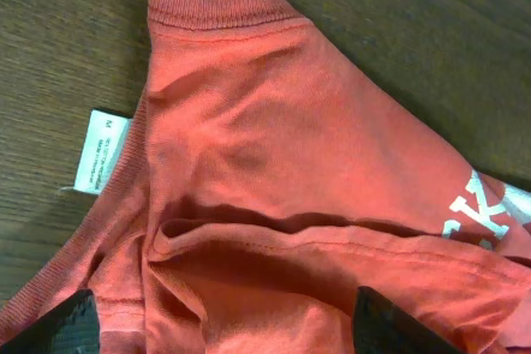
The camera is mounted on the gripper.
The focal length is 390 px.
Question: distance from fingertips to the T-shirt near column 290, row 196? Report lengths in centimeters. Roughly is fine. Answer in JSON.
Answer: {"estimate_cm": 8}

